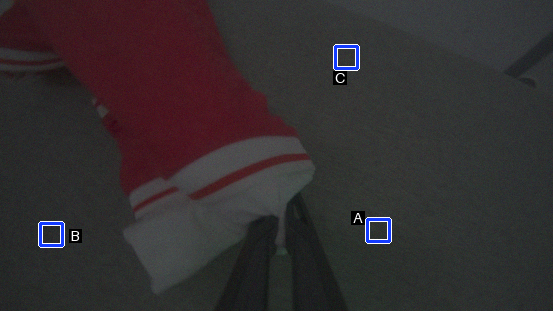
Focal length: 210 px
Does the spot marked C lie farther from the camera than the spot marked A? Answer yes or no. yes
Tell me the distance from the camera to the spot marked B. 14.1 cm
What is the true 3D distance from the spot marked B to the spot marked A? 22.6 cm
